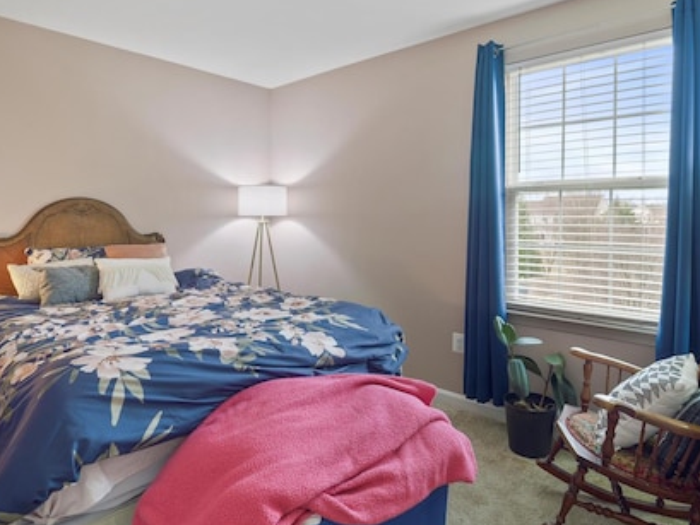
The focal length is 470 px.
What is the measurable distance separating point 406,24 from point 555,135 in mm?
1233

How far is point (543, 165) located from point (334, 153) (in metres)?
1.80

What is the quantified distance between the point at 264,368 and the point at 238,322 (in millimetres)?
514

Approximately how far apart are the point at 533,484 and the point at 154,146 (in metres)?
3.52

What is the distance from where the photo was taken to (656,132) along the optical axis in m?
2.45

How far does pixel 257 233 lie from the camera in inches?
180

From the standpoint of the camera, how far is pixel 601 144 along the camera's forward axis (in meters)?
2.65

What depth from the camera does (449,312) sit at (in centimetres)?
336

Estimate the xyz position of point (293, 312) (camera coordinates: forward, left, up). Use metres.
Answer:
(2.59, 0.30, -0.26)

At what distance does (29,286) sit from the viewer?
2.89 m

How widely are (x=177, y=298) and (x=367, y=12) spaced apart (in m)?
2.16

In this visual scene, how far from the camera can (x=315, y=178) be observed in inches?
167

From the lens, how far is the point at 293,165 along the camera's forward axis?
14.5ft

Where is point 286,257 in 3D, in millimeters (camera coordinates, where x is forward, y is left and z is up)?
(4537, 599, 67)

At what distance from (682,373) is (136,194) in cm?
367

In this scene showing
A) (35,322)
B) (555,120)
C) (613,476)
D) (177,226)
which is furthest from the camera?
(177,226)

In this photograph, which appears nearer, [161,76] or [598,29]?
[598,29]

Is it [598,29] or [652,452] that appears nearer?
[652,452]

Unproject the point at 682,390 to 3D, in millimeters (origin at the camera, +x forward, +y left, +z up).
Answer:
(1803, -1264, -481)

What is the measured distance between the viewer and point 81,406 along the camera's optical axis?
57.0 inches

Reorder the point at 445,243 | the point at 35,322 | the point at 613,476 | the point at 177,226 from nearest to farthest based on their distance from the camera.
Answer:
the point at 613,476
the point at 35,322
the point at 445,243
the point at 177,226

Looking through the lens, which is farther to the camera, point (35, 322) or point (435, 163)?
point (435, 163)

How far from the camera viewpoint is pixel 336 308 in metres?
2.66
